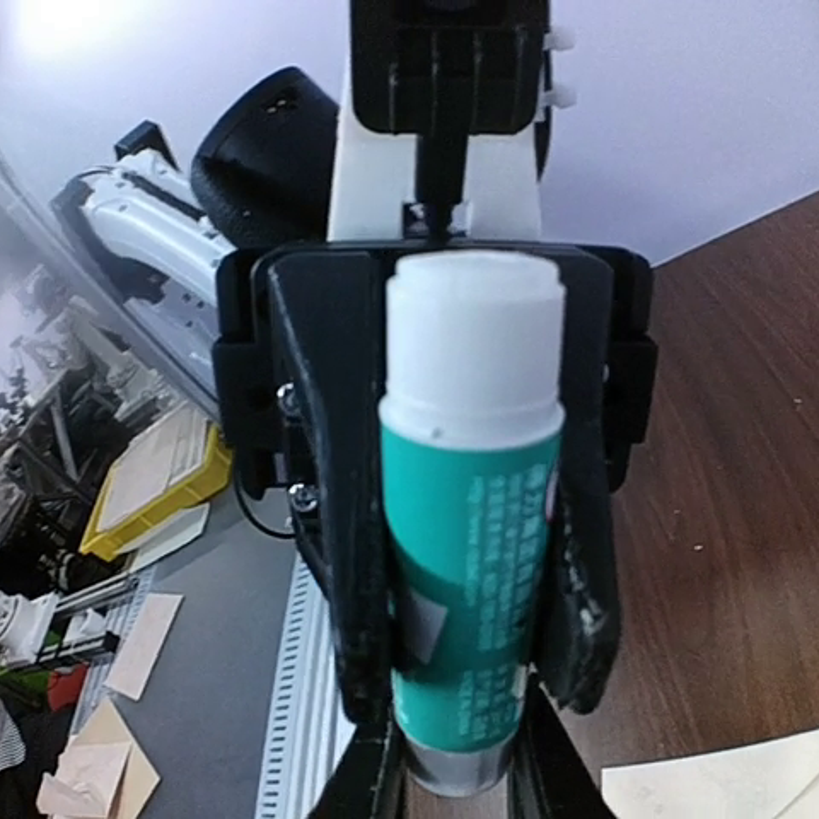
> Turned a quarter turn counterclockwise, would the green glue stick located at (473,417) sit above the envelope located at (806,775) in the picture?
no
> Sorting objects by depth in ascending order, with depth measured from the camera, which comes first, the envelope located at (806,775) or the green glue stick located at (473,417)?
the green glue stick
> Suppose one were moved onto the camera's line of sight to the other, both keeping their distances. Which of the green glue stick located at (473,417) or the envelope located at (806,775) would be blocked?
the envelope
> To tow the envelope located at (806,775) closer to the centre of the photo, which side of it should the rope be tied to, right or left?
left
> In image coordinates where y increases downward, which object has the bigger y value: the envelope located at (806,775) or the green glue stick located at (473,417)?
the envelope
